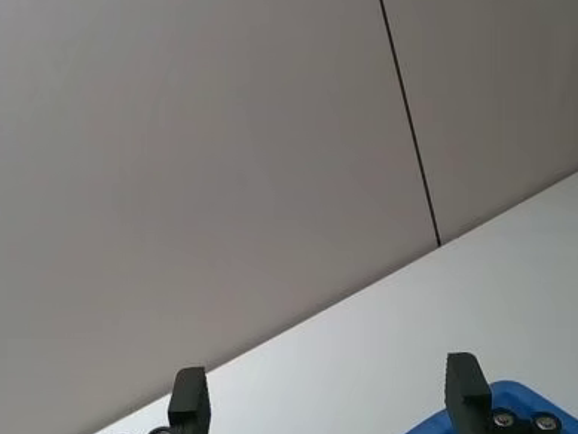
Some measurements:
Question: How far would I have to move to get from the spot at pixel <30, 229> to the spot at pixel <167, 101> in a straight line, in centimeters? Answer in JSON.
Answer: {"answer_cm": 15.0}

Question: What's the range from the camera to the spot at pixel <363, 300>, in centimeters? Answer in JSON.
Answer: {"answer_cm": 58.2}

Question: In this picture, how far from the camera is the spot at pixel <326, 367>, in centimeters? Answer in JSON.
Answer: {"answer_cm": 50.5}

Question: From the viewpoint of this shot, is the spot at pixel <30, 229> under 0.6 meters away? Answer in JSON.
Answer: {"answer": true}

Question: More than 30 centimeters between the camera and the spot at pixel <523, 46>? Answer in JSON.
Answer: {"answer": true}

